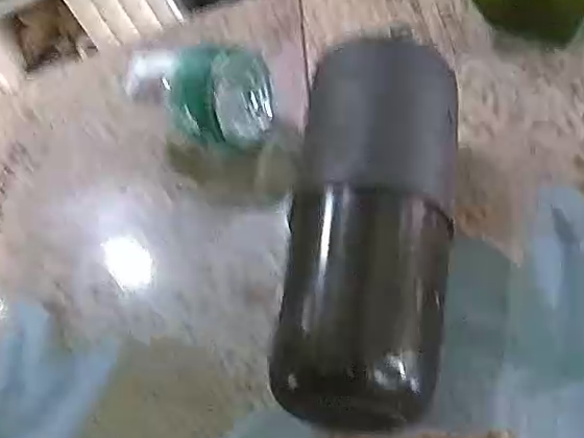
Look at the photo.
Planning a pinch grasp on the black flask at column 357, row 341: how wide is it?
About 2.7 in.
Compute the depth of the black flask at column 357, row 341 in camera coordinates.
About 9.2 in.
